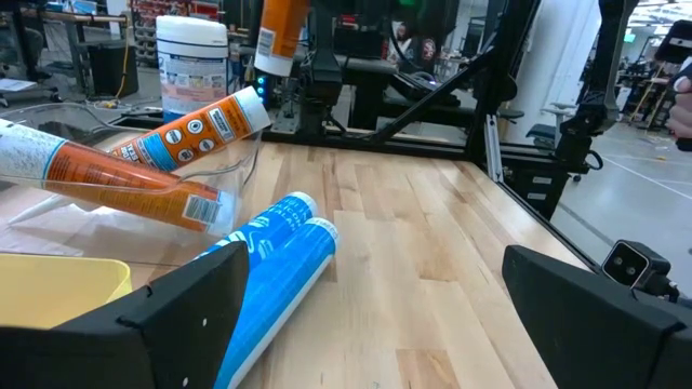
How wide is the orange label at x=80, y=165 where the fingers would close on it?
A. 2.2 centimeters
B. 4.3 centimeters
B.
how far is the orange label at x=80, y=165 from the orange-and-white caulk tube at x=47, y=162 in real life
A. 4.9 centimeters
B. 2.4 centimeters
B.
